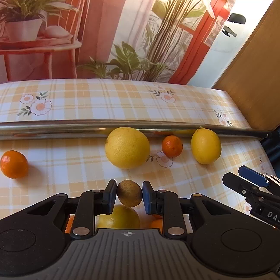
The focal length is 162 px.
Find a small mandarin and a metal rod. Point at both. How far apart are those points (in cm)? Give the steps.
Small mandarin: at (171, 146), depth: about 24.3 cm
Metal rod: at (66, 127), depth: about 20.6 cm
Difference across the image: about 15.2 cm
Depth difference = 24.3 - 20.6 = 3.7 cm
Straight-line distance = sqrt(difference across the image^2 + depth difference^2) = sqrt(15.2^2 + 3.7^2) = 15.6 cm
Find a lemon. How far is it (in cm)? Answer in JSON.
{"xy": [206, 145], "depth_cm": 24.1}
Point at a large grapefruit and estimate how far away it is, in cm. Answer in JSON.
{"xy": [127, 147], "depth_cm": 19.2}
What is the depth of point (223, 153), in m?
0.306
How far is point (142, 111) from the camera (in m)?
0.300
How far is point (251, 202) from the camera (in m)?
0.134
